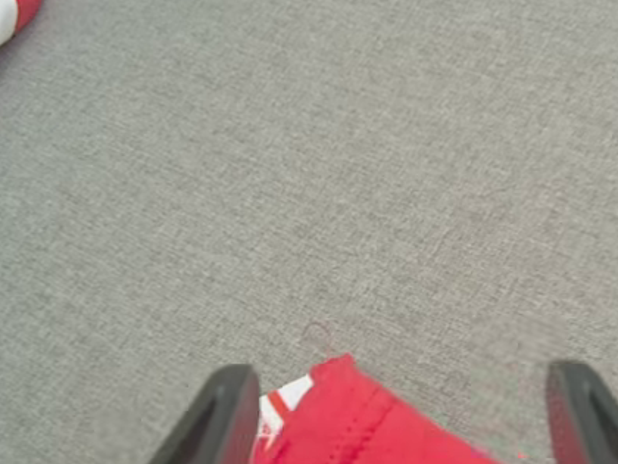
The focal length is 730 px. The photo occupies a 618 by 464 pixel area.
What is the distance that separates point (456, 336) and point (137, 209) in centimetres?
12.7

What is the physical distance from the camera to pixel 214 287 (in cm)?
24.5

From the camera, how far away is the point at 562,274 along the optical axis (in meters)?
0.217

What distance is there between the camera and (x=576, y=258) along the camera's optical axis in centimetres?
21.9

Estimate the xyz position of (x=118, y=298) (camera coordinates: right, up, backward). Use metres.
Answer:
(-0.065, -0.023, -0.253)

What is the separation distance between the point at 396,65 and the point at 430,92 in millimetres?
20

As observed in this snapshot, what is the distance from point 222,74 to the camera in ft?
0.986

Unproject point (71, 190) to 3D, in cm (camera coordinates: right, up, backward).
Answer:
(-8.9, 1.5, -28.6)

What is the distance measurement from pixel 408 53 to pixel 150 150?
0.105m

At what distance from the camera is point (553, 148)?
0.803ft

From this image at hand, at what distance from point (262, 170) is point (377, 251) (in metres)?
0.057

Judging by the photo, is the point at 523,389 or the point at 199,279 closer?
the point at 523,389

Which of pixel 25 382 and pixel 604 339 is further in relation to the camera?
pixel 25 382

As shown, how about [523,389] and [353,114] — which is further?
[353,114]

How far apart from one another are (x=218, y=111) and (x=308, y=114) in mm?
36

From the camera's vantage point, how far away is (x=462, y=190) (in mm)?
243

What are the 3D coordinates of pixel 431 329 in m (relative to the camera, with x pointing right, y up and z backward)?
(0.037, -0.029, -0.217)

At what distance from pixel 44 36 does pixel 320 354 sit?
8.23 inches

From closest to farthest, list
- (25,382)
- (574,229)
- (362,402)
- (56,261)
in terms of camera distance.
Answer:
(362,402), (574,229), (25,382), (56,261)

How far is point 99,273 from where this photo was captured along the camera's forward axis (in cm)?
26.1

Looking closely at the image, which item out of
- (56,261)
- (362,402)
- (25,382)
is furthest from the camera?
(56,261)

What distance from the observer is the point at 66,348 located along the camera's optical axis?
0.248 metres

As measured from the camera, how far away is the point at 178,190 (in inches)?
10.73
